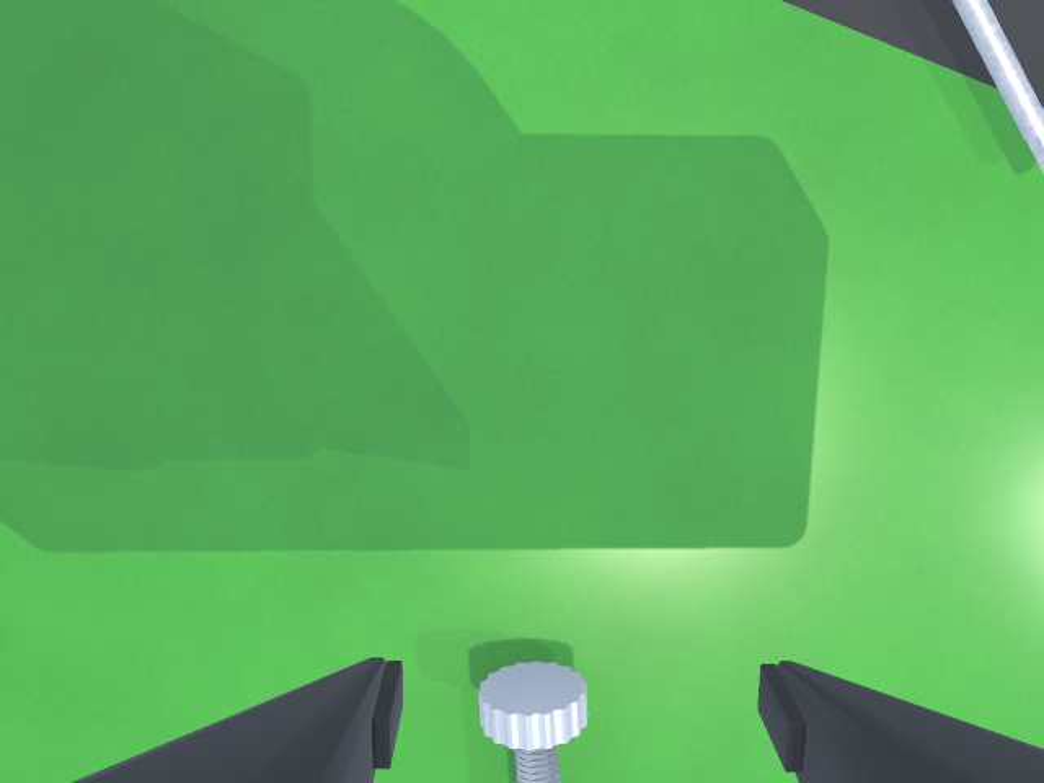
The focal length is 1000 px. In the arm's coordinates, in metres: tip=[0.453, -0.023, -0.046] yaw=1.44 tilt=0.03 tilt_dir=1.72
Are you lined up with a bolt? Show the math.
Bolt: pixel (534, 715)
Where the gripper would land: (556, 550)
Gap right in the image: about -0.005 m
Gap up in the image: about -0.022 m
Image right, in the arm's axes = (cos(yaw), sin(yaw)) = (cos(1.44), sin(1.44)) = (0.130, 0.991)
Image up, in the arm's axes = (-sin(yaw), cos(yaw)) = (-0.991, 0.130)
Move = gap right * image right + gap up * image up = -0.005 * (0.130, 0.991) + (-0.022) * (-0.991, 0.130) = (0.021, -0.008) m
New position = tip + move = (0.453, -0.023) + (0.021, -0.008) = (0.474, -0.031) m
Length of the move = sqrt(0.021^2 + (-0.008)^2) = 0.022 m
Lined up (within 0.02 m)? 0.022 >= 0.02, so no
